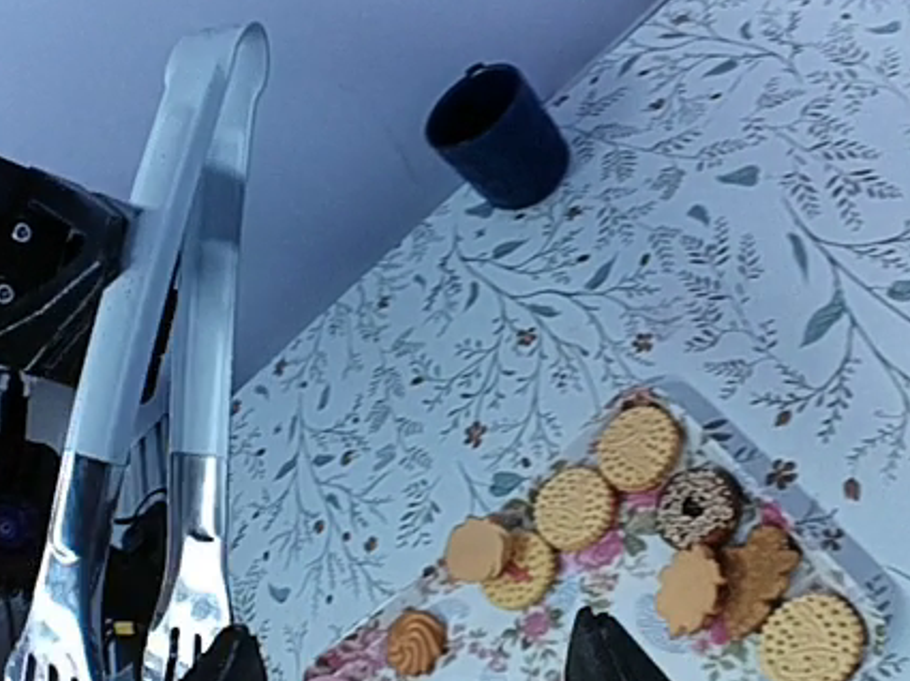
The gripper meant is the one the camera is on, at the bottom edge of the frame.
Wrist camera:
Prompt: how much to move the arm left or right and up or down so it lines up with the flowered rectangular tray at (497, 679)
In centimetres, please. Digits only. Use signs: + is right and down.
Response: (4.9, 26.1)

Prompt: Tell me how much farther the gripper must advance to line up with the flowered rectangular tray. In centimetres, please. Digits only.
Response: 16.7

